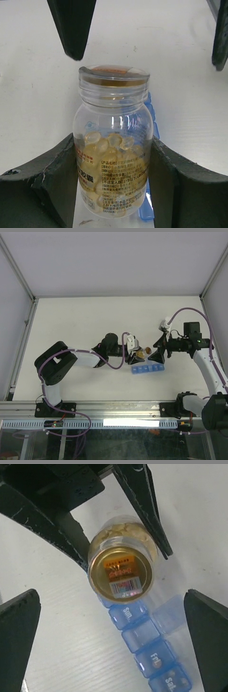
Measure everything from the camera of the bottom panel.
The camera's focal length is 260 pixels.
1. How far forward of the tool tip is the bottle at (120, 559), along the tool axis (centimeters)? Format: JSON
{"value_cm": 1.6}
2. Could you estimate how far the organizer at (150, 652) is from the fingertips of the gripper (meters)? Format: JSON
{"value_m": 0.150}
